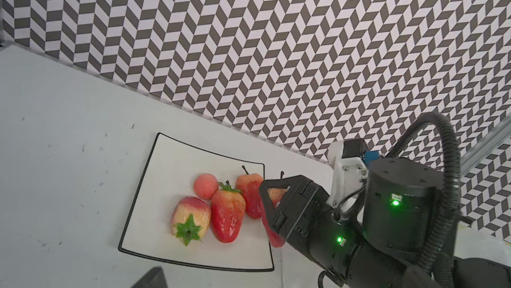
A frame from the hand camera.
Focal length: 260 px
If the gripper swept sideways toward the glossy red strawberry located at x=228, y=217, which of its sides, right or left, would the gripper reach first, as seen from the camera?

right

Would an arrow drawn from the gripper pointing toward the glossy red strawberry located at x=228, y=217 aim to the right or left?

left

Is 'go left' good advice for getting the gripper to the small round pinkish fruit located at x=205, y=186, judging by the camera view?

yes

